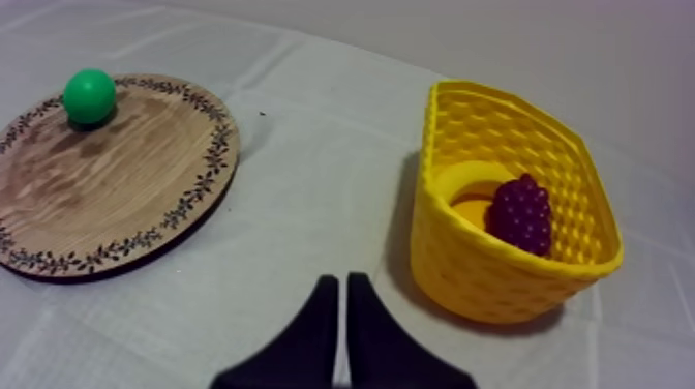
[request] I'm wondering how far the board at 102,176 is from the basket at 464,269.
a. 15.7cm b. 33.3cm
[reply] b. 33.3cm
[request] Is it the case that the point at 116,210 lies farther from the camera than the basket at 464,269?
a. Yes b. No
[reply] a. Yes
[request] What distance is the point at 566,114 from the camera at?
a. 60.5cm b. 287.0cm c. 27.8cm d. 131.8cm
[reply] a. 60.5cm
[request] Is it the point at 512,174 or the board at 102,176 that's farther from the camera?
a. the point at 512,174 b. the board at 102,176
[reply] a. the point at 512,174
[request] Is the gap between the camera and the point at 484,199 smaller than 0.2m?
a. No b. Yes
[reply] a. No
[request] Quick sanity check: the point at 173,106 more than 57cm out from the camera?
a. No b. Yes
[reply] a. No
